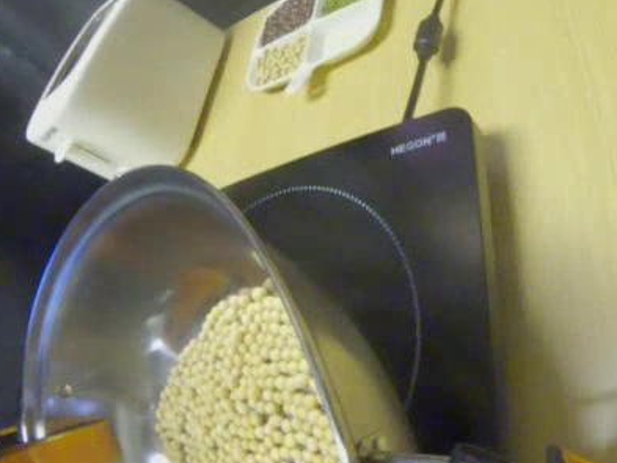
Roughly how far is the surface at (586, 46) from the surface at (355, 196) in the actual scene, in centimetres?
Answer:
Roughly 19.4 cm.
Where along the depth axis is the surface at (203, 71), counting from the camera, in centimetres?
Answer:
It's about 56.5 cm away.
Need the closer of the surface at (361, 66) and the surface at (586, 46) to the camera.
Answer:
That's the surface at (586, 46).
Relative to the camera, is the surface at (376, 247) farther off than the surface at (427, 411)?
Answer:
Yes.
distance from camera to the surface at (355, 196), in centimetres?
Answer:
About 28.3 cm from the camera.
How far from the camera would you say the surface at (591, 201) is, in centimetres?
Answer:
The camera is 24.1 cm from the surface at (591, 201).
